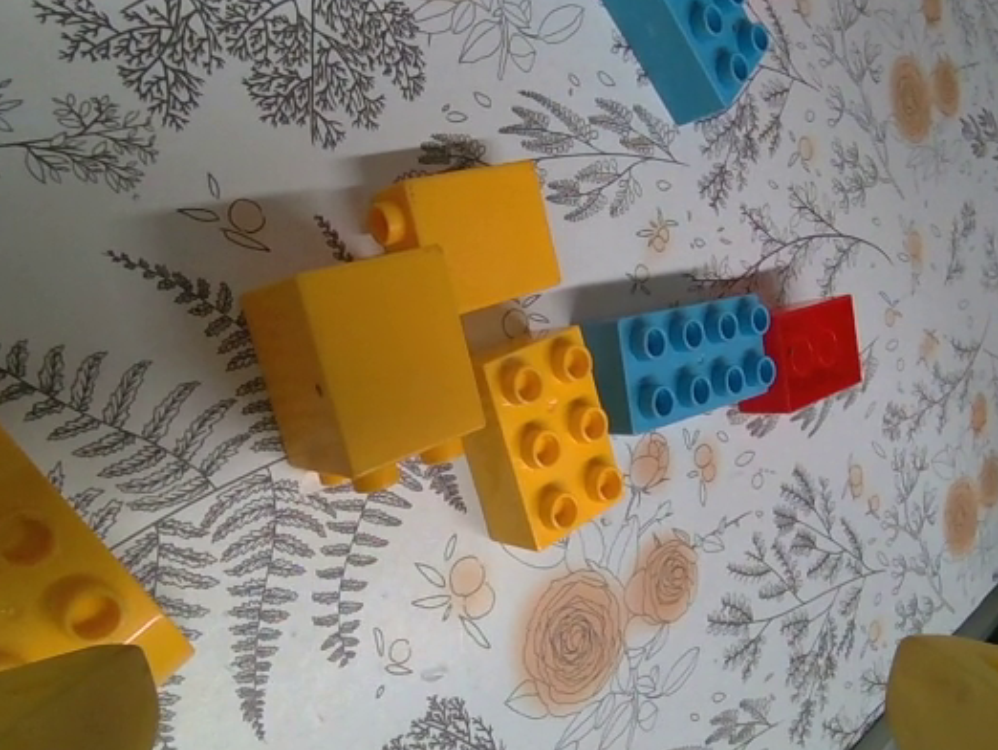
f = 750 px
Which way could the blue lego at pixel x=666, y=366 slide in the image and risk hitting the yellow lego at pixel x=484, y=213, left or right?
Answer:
Left
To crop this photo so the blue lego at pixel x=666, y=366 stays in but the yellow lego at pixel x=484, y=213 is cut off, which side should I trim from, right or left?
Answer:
Left
